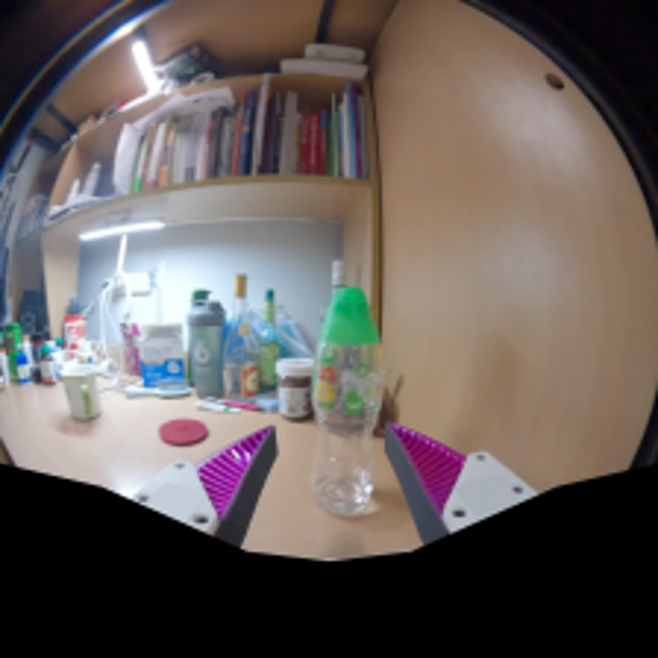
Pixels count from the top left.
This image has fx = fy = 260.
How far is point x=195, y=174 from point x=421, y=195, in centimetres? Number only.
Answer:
46.6
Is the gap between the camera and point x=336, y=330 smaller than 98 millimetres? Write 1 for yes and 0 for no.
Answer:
0
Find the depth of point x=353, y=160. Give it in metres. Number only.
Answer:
0.448
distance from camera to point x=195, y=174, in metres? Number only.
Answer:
0.432
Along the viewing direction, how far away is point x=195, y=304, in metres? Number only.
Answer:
0.529
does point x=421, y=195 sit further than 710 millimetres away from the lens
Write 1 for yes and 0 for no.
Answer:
0
